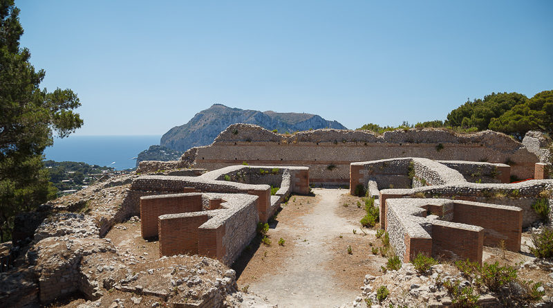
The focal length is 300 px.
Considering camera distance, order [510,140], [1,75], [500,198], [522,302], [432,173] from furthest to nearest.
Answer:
1. [510,140]
2. [432,173]
3. [500,198]
4. [1,75]
5. [522,302]

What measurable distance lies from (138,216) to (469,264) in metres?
11.9

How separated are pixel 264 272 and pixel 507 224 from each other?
22.9 ft

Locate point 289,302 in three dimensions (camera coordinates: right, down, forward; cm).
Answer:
(28, 312, 636)

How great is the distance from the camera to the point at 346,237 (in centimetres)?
1018

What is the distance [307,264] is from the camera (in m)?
8.16

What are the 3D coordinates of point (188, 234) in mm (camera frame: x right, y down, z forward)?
(-2400, 2183, 8258)

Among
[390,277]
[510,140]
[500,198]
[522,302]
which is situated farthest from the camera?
[510,140]

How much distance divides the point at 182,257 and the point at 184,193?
5600 mm

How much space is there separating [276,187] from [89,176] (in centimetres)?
5104

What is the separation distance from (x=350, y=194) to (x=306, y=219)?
5.53 m

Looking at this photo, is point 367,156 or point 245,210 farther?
point 367,156

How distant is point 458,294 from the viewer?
4969 mm

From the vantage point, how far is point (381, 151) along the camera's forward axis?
20.7 m

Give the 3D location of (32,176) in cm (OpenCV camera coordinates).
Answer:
(-879, 82, 1095)

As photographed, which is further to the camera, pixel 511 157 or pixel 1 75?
pixel 511 157

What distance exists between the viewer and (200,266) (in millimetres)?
5992

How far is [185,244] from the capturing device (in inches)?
324

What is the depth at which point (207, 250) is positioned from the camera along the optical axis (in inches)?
280

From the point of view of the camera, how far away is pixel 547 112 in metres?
25.7

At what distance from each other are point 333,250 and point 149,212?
6.45m

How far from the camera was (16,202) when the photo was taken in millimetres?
17359

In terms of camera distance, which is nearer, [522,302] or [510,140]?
[522,302]
